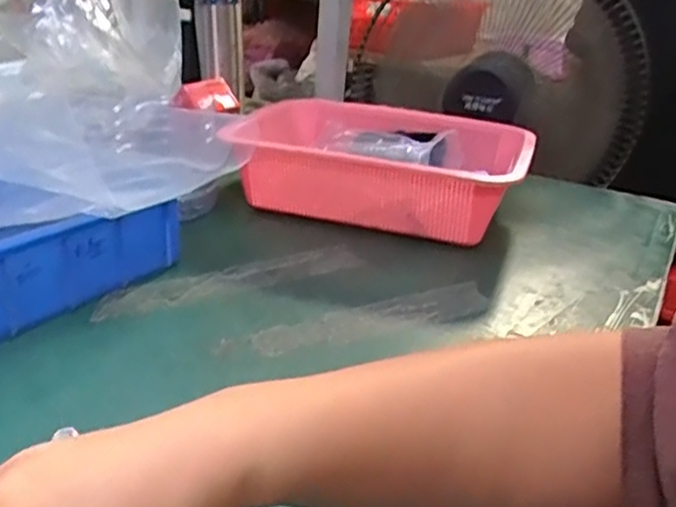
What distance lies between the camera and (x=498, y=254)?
2.050 feet

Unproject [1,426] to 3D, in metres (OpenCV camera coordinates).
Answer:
(-0.190, 0.097, 0.375)

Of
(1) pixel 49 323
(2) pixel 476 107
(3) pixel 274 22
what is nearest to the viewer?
(1) pixel 49 323

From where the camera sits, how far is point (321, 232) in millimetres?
643

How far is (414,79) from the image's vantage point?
1.25 m

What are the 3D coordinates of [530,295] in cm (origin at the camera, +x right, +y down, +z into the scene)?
(15.7, 3.5, 54.3)

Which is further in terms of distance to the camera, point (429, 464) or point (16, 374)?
point (16, 374)

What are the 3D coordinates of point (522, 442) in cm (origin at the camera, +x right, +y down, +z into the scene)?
(7.8, 8.0, 28.2)

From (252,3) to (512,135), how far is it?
1378 mm

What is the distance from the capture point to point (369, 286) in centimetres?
54.4

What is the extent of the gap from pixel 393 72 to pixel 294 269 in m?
0.85

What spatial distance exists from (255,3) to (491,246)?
147.9 centimetres

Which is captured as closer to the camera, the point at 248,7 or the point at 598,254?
the point at 598,254

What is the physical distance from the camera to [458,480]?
0.919 ft

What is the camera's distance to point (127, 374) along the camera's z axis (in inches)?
16.64

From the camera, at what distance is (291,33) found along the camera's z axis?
6.039ft

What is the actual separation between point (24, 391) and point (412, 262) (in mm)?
325

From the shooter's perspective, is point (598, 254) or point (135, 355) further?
point (598, 254)

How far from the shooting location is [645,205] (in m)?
0.77

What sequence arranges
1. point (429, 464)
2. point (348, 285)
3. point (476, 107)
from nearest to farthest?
point (429, 464) → point (348, 285) → point (476, 107)

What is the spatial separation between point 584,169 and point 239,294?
725 millimetres

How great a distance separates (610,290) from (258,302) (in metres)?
0.30

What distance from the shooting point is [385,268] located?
574 millimetres
